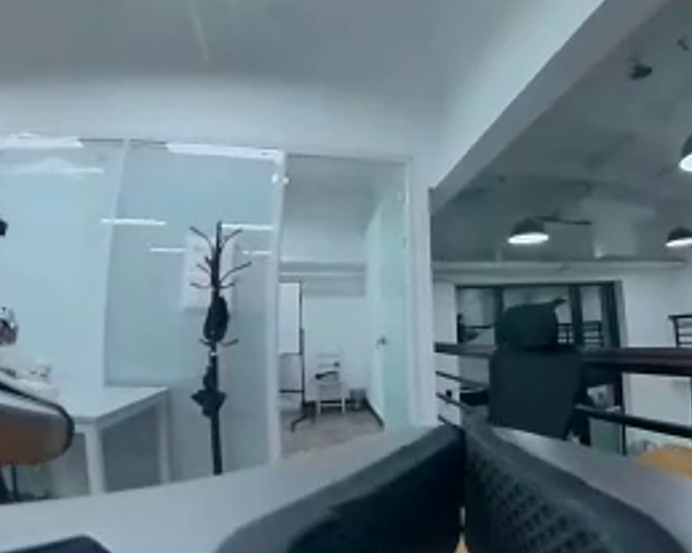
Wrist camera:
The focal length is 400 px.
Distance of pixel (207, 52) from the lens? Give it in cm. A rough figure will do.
Its depth is about 305 cm.
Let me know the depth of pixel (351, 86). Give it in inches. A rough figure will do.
Approximately 128 in.
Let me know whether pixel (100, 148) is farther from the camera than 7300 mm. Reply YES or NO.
NO
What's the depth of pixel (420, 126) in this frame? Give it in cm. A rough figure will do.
It's roughly 327 cm from the lens.
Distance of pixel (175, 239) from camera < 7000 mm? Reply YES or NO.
YES
